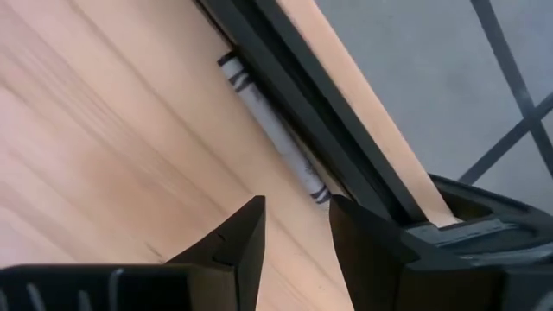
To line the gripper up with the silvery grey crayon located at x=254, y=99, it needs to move 1.9 centimetres to the left.
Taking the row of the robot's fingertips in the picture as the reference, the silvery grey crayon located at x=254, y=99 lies above it.
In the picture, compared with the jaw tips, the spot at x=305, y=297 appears lower.
